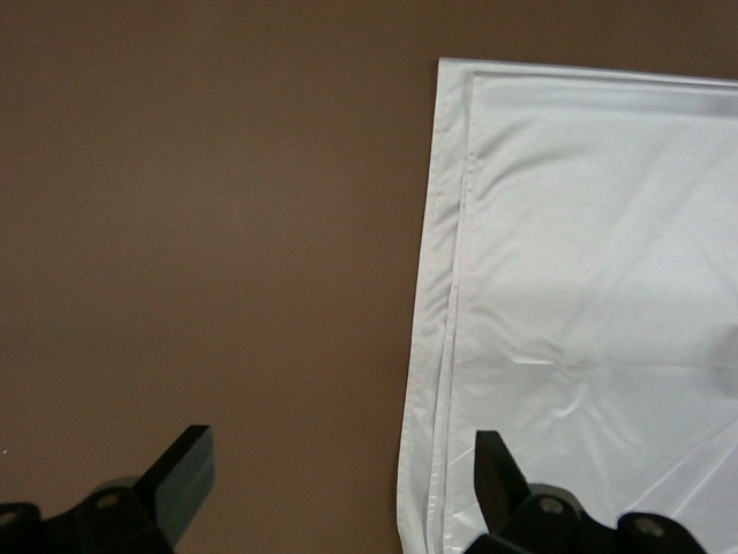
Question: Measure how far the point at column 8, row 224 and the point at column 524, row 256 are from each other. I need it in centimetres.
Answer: Around 64.4cm.

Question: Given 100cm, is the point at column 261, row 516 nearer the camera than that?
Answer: Yep.

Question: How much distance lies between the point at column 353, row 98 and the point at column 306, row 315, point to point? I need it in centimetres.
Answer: Around 27.2cm.

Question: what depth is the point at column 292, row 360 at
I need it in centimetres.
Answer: Around 57.0cm.

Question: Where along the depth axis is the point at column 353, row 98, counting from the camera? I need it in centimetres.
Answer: Around 54.0cm.

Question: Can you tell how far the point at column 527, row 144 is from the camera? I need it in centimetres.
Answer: Around 54.2cm.

